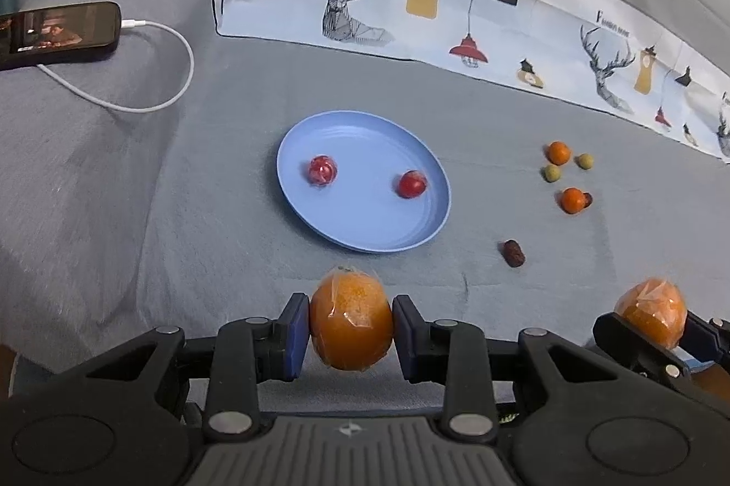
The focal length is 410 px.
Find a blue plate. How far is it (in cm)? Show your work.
Position in the image: (366, 237)
Edges: (278, 148), (447, 217)
Apparent size = sqrt((447 - 278)**2 + (217 - 148)**2) = 183 px
True size ~ 19.7 cm
Distance = focal length * true size / apparent size = 410 * 19.7 / 183 = 44.1 cm
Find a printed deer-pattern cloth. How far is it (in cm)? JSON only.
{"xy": [421, 3], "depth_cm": 67.1}
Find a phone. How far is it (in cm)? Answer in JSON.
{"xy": [36, 39], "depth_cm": 23.4}
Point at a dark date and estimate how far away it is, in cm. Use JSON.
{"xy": [512, 253], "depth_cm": 43.8}
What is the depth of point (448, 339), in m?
0.10
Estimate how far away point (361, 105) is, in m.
0.54
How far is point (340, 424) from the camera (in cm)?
6.0
